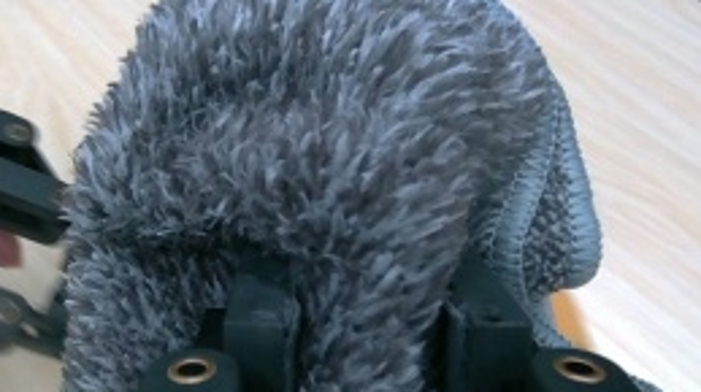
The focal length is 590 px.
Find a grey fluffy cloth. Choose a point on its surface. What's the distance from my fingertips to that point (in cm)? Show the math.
Where the fingertips would meet: at (348, 282), depth ≈ 11.2 cm
Grey fluffy cloth: at (339, 209), depth ≈ 7.8 cm
Ahead = object depth - fingertip depth = 7.8 - 11.2 = -3.4 cm
Right of the fingertips ≈ -0.4 cm
Down from the fingertips ≈ -1.2 cm
Straight-line distance = √(ahead² + right² + down²) = √((-3.4)² + (-0.4)² + (-1.2)²) = 3.6 cm
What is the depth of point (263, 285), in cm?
8.1
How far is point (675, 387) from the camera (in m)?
0.241
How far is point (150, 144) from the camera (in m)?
0.085
